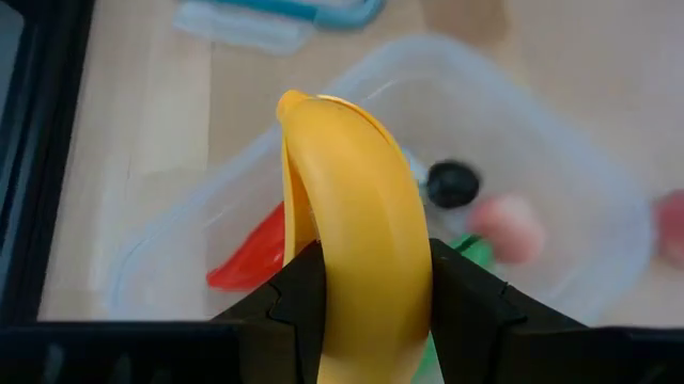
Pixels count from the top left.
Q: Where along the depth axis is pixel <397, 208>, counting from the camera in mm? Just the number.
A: 79
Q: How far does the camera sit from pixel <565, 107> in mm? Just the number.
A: 179
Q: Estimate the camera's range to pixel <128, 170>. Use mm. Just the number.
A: 211
